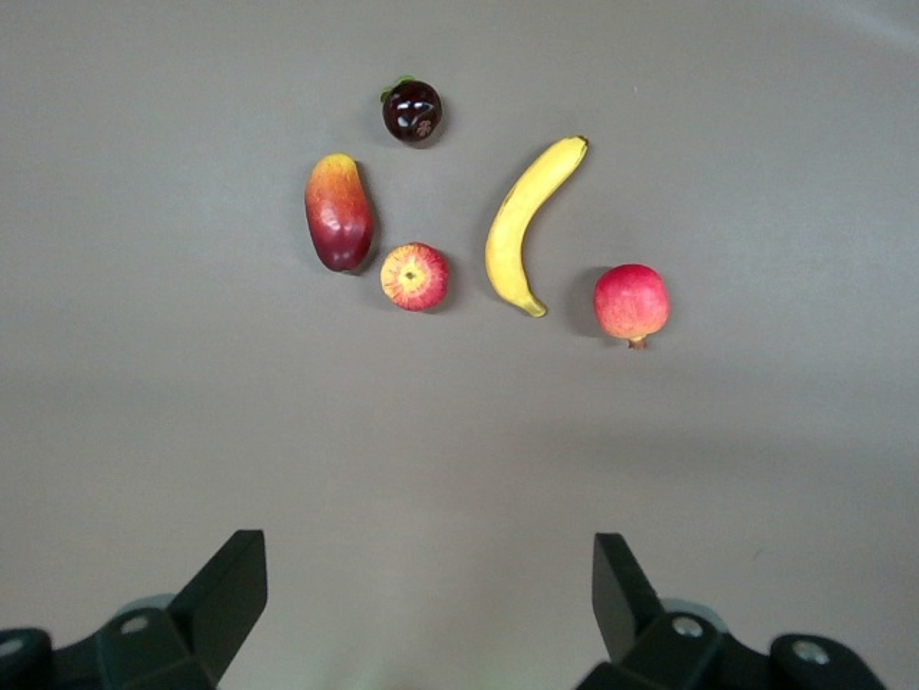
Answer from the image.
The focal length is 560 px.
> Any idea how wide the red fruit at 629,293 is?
The width across the red fruit at 629,293 works out to 7.7 centimeters.
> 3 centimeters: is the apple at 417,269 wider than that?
yes
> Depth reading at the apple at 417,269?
From the lens, the apple at 417,269 is about 56.5 centimeters away.
